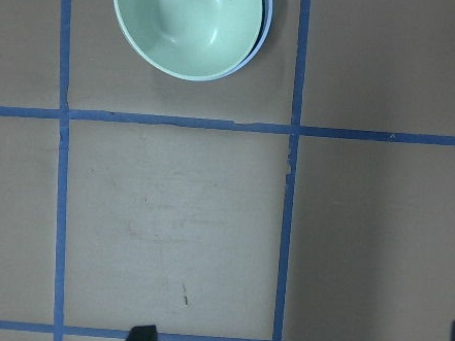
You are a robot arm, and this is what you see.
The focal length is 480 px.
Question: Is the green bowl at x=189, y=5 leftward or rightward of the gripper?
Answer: left

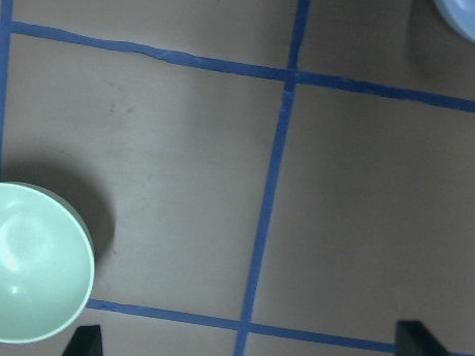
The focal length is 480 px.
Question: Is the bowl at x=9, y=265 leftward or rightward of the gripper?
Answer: left

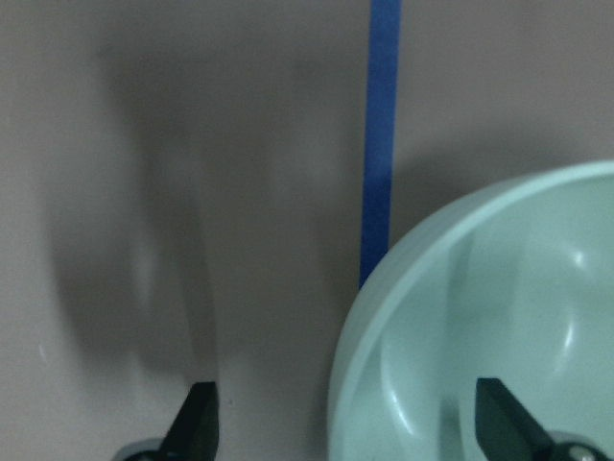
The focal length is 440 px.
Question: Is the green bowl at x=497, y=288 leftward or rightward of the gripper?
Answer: right

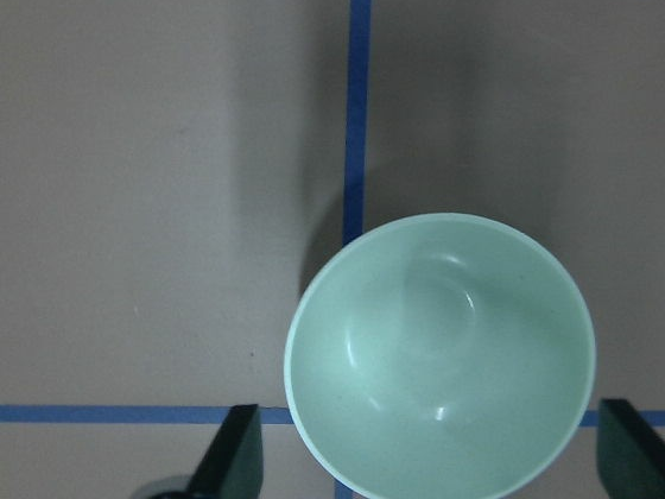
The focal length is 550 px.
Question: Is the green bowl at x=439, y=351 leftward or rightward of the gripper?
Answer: right

